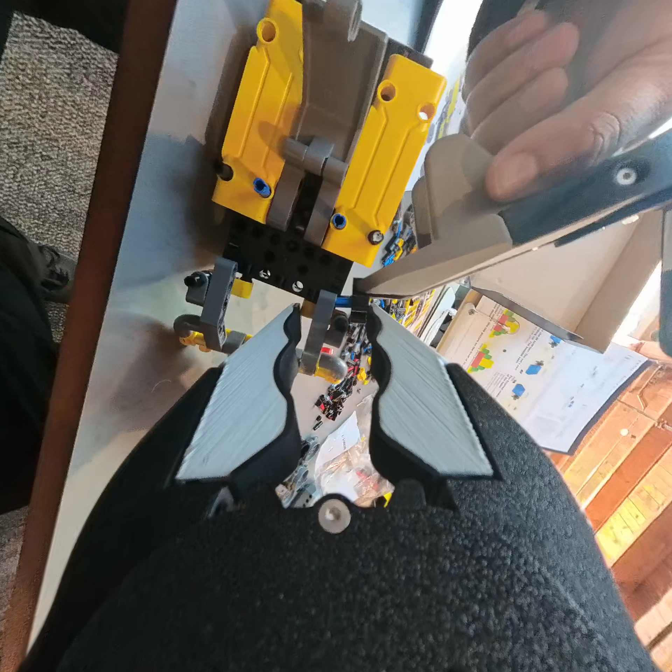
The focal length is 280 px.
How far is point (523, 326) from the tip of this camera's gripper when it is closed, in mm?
554

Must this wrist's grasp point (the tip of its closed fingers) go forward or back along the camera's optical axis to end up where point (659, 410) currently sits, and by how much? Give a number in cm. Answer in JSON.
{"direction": "forward", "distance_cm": 430.0}

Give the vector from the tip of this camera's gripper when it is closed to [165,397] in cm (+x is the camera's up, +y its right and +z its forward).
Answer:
(-4.9, -9.7, 0.8)

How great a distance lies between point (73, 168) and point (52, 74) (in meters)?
0.147

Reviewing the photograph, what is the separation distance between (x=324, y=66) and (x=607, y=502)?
21.011 ft

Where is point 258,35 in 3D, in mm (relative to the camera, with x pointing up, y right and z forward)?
(109, -28, 102)

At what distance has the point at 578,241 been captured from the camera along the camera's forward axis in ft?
1.635

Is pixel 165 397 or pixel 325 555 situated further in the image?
pixel 165 397

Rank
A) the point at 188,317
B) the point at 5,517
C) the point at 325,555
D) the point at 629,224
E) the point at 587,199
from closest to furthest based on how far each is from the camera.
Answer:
the point at 325,555 < the point at 587,199 < the point at 188,317 < the point at 629,224 < the point at 5,517

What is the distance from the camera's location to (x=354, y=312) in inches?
5.33

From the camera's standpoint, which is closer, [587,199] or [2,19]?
[587,199]

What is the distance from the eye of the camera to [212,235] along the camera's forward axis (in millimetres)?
137

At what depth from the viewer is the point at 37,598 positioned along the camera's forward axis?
0.157 metres

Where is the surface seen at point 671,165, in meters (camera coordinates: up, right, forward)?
(0.054, 0.106, 0.089)

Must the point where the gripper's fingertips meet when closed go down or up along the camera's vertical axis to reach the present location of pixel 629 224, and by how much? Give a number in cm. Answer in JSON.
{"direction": "up", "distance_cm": 18.4}

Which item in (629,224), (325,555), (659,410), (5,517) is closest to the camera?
(325,555)

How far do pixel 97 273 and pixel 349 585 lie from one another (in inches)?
5.51

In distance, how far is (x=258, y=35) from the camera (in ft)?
0.335

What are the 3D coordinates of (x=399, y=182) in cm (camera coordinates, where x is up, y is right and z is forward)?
(6.3, 2.6, 11.6)

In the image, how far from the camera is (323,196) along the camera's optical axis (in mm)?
116

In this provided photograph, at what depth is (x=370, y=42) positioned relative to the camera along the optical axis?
87mm

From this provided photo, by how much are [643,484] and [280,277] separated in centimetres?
623.8

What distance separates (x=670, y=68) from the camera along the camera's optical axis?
9.6 centimetres

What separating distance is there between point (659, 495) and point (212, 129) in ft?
19.285

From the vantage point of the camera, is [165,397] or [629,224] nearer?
[165,397]

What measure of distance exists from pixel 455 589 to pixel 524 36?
195 mm

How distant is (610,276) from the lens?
505mm
